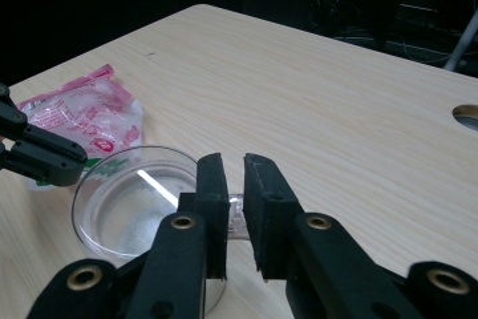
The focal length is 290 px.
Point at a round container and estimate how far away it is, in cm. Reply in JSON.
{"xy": [129, 189], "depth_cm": 18.8}
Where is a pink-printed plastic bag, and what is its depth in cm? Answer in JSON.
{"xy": [89, 110], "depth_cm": 32.4}
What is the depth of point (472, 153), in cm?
28.6
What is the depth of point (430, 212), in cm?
24.8
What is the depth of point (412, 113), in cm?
33.5
